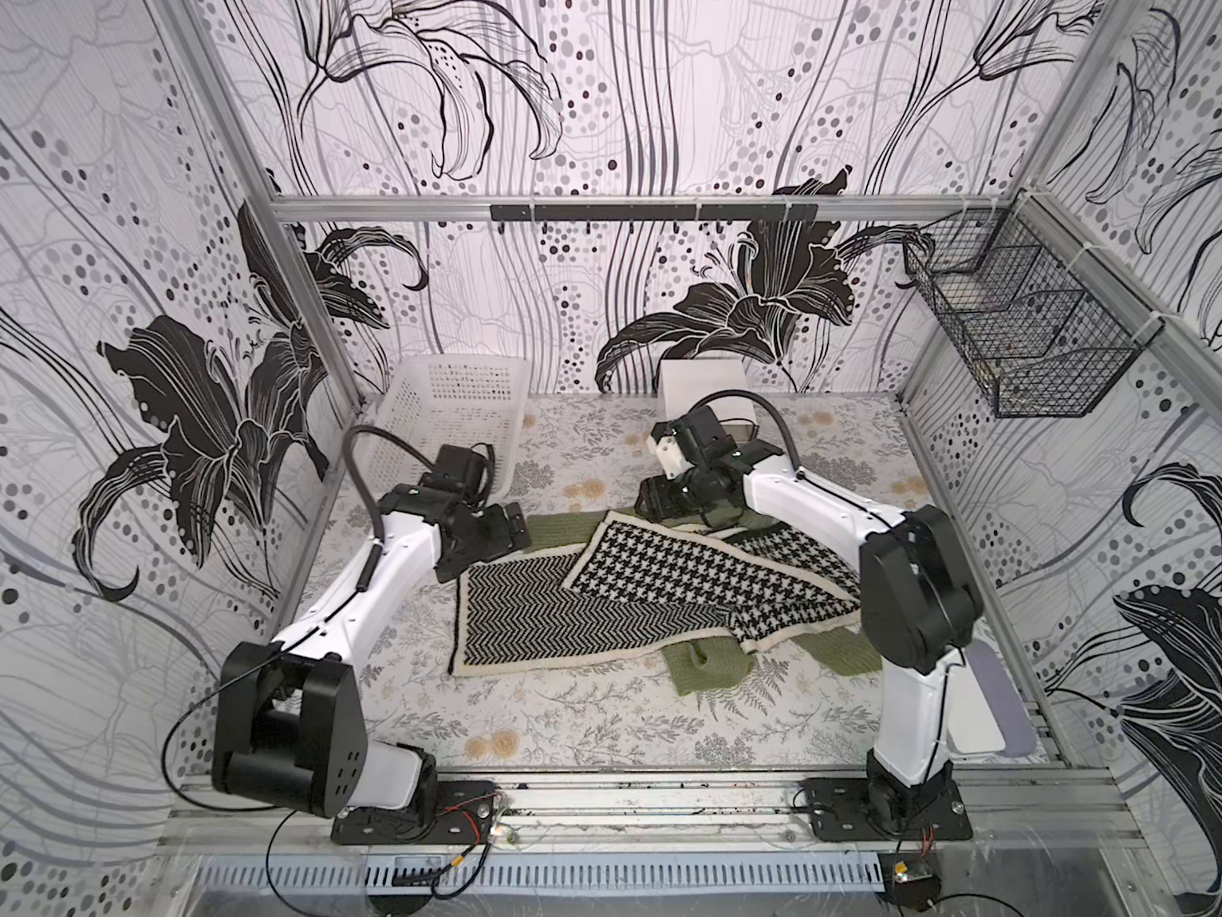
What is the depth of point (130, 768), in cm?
70.0
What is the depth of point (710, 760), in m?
0.794
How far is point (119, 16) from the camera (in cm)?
66.3
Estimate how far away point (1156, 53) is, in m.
0.720
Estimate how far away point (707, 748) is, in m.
0.806
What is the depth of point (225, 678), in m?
0.424
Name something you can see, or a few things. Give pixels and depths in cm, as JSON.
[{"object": "aluminium base rail", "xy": [995, 804], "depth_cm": 76.4}, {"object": "small black electronics box", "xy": [913, 879], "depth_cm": 72.3}, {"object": "white slotted cable duct", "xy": [791, 871], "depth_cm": 71.0}]
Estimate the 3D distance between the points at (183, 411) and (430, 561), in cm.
45.2
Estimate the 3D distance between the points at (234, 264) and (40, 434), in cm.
39.7
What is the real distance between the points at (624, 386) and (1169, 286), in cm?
84.7
